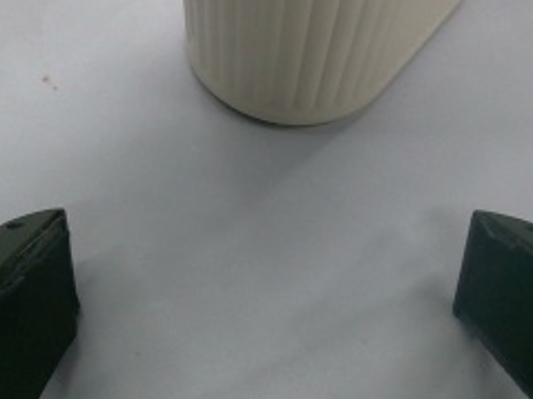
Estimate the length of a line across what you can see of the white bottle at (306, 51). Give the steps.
True span ≈ 5.9 cm
Edge pixels: (188, 51), (418, 51)
Apparent span = 418 - 188 = 230 px
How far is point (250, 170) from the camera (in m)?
0.12
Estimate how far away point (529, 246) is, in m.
0.08
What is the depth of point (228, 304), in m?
0.10
